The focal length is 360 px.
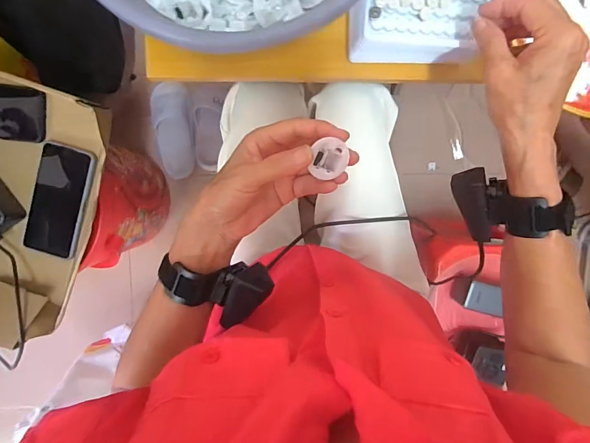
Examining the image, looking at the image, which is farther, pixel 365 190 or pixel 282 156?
pixel 365 190

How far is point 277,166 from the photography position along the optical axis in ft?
0.883

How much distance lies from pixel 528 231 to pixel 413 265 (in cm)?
20.6

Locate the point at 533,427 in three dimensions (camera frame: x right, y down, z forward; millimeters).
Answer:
(150, 129, 227)

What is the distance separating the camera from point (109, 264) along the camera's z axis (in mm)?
646

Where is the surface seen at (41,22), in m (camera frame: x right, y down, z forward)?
(-0.404, -0.316, 0.573)

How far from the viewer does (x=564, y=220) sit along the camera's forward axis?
28.8 cm

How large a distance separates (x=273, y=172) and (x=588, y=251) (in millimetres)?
1042

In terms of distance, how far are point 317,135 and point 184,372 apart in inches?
7.63

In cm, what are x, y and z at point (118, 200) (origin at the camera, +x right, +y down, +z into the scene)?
(-29.5, -3.5, 60.3)

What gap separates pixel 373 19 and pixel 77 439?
0.389 metres

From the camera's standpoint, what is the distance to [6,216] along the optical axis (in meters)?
0.510

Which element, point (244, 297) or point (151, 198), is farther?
point (151, 198)

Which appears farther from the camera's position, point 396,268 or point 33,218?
point 33,218

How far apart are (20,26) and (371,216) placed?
63.1 centimetres

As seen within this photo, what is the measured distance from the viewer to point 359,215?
46.4 cm

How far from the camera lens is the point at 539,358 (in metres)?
0.315

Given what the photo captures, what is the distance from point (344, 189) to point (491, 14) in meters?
0.231

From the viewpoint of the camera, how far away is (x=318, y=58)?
0.435 metres

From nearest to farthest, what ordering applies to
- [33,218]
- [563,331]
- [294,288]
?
[563,331] → [294,288] → [33,218]

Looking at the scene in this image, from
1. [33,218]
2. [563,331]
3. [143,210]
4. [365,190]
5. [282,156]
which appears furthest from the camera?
[143,210]

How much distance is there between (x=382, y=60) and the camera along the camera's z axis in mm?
377

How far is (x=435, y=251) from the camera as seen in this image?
729mm
